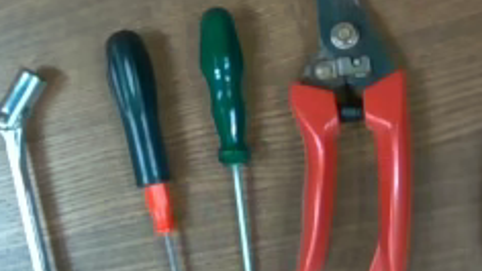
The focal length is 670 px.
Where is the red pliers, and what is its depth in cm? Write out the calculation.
Pixel: (348, 90)
Edge pixels: (293, 110), (405, 109)
Size in pixels = sqrt((405 - 293)^2 + (110 - 109)^2) = 112 px
Physical size ≈ 4.8 cm
Distance from the camera = focal length * physical size / size in pixels = 670 * 4.8 / 112 = 28.7 cm
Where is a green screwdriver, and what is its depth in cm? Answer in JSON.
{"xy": [221, 49], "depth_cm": 30.8}
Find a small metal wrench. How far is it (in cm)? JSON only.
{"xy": [27, 90], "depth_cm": 33.9}
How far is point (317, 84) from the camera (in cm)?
30.4
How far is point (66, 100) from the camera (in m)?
0.347
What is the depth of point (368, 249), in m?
0.300
